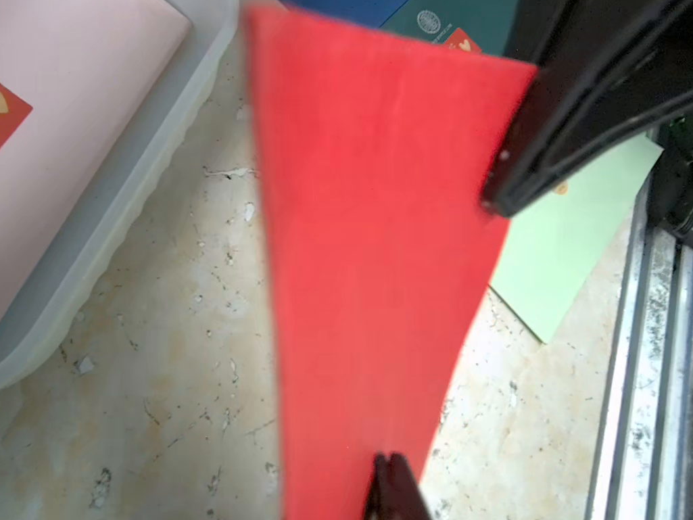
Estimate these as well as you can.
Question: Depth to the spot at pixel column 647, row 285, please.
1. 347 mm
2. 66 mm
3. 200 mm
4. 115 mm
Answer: 1

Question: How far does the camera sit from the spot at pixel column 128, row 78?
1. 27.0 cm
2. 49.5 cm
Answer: 1

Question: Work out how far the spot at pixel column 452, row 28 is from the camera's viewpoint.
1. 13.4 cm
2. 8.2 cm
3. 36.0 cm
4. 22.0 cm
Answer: 3

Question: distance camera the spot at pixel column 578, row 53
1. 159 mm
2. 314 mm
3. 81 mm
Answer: 3

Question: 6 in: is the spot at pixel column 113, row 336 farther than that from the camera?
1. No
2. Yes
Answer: 2

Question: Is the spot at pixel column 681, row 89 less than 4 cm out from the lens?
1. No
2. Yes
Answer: 1

